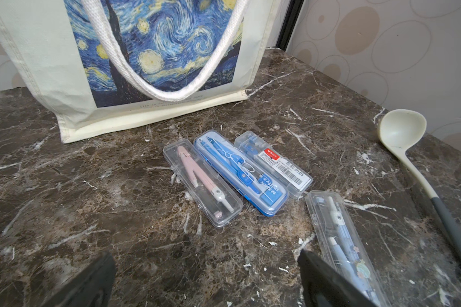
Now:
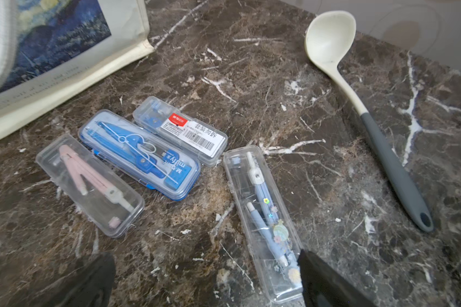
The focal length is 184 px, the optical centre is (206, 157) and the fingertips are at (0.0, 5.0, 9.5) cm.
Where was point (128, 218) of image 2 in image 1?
[231, 216]
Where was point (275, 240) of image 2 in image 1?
[358, 275]
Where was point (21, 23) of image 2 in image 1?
[197, 63]
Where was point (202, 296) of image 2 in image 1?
[287, 302]
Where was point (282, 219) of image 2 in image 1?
[363, 260]
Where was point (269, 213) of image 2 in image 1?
[351, 252]
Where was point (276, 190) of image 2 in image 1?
[355, 235]
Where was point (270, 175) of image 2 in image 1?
[351, 221]
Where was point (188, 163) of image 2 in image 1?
[280, 189]
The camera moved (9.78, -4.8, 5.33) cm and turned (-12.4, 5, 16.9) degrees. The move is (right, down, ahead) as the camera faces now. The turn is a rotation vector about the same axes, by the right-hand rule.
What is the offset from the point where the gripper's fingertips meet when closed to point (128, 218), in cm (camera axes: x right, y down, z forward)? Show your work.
Same point in image 1: (231, 216)
Lens distortion: small
With the camera's turn undone = (231, 216) rotated by (12.4, -5, -16.9) degrees = (224, 168)
Disparity in x = 224 - 128 = 96 px
Pixels from centre = 224 - 206 = 18 px
Depth = (focal length * move right - pixels from centre * move ahead) / disparity = (184 * 9.78 - 18 * 5.33) / 96 = (1799.52 - 95.94) / 96 = 1703.58 / 96 = 17.7 cm
Right of the camera ≈ -7.4 cm
Down from the camera ≈ 5.4 cm
From the fingertips = (right, down, depth) - fingertips = (-7.4, 5.4, 17.7) - (0.0, 5.0, 9.5) = (-7.4, 0.4, 8.2) cm
Between the fingers? no
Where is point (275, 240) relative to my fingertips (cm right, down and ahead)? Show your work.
Same point in image 1: (358, 275)
Lens distortion: small
With the camera's turn undone = (358, 275) rotated by (12.4, -5, -16.9) degrees = (341, 181)
Disparity in x = 341 - 275 = 66 px
Pixels from centre = 341 - 206 = 135 px
Depth = (focal length * move right - pixels from centre * move ahead) / disparity = (184 * 9.78 - 135 * 5.33) / 66 = (1799.52 - 719.55) / 66 = 1079.97 / 66 = 16.4 cm
Right of the camera ≈ 6.2 cm
Down from the camera ≈ 6.9 cm
From the fingertips = (right, down, depth) - fingertips = (6.2, 6.9, 16.4) - (0.0, 5.0, 9.5) = (6.2, 1.9, 6.9) cm
Between the fingers? no
